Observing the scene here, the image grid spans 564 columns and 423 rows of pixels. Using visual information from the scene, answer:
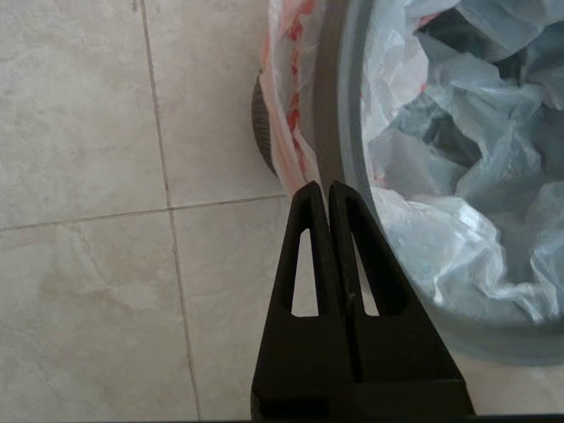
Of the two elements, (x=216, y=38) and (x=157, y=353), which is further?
(x=157, y=353)

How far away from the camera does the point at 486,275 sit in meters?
0.202

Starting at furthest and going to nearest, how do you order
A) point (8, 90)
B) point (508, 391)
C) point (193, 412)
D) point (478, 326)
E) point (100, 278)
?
point (508, 391) → point (193, 412) → point (100, 278) → point (8, 90) → point (478, 326)

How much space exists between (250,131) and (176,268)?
0.168 metres

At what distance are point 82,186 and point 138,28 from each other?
162 millimetres

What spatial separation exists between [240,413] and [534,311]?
16.08 inches

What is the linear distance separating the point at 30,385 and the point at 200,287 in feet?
0.671

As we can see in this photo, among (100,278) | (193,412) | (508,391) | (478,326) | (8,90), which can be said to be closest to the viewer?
(478,326)

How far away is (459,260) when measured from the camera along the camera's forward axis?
198 mm

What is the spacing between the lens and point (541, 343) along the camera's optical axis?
0.625 feet

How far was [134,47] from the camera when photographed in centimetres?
38.8

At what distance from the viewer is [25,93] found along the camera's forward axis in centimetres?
37.4

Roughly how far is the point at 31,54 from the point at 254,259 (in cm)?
29.4

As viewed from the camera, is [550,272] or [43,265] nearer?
[550,272]

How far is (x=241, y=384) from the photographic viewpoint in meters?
0.494

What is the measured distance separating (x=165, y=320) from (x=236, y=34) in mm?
315

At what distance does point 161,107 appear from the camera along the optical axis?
40.2 cm

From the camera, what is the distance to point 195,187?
426 mm

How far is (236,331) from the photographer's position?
47.6 cm

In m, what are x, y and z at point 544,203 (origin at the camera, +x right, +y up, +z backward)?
(0.154, 0.005, -0.232)

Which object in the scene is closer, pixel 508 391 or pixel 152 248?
pixel 152 248

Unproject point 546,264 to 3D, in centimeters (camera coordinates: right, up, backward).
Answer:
(14.1, -2.8, -21.1)

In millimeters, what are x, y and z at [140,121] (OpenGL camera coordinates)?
(-140, 89, -401)
